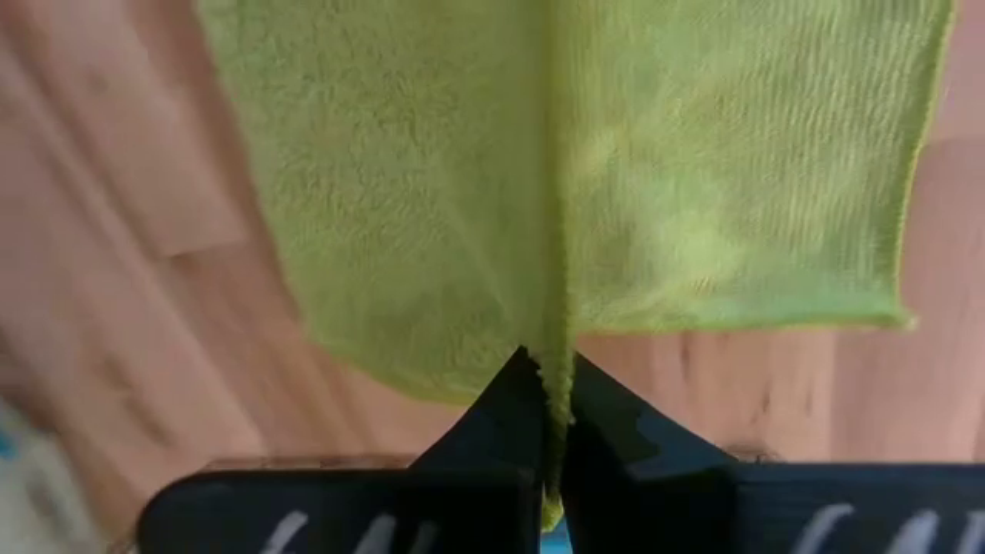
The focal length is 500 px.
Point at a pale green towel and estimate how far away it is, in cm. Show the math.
Position in the image: (556, 168)
Endpoints: (267, 218), (901, 218)
Size in pixels = 901 - 267 = 634 px
Physical size ≈ 18.3 cm
Depth = focal length × physical size / size in pixels = 500 × 18.3 / 634 = 14.4 cm
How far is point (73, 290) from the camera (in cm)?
18.6
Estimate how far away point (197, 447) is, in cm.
22.3
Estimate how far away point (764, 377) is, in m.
0.166
